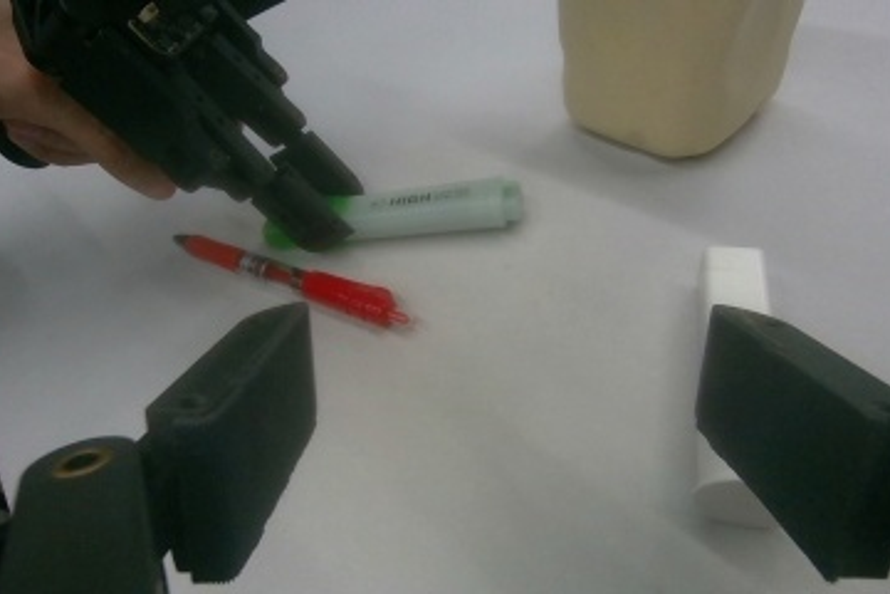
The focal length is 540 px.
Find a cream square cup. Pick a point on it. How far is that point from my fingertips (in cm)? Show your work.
Where the fingertips would meet: pixel (499, 328), depth ≈ 11.2 cm
Cream square cup: pixel (671, 75), depth ≈ 21.5 cm
Ahead = object depth - fingertip depth = 21.5 - 11.2 = 10.3 cm
Right of the fingertips ≈ 7.7 cm
Down from the fingertips ≈ -9.5 cm
Distance = √(ahead² + right² + down²) = √(10.3² + 7.7² + (-9.5)²) = 16.0 cm
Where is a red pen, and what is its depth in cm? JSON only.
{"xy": [292, 280], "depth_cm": 23.1}
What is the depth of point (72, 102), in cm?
19.4
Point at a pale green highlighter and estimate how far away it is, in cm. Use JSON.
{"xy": [428, 209], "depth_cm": 23.7}
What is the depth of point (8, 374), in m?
0.235
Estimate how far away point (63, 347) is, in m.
0.240
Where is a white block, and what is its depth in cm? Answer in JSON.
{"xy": [730, 280], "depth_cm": 17.4}
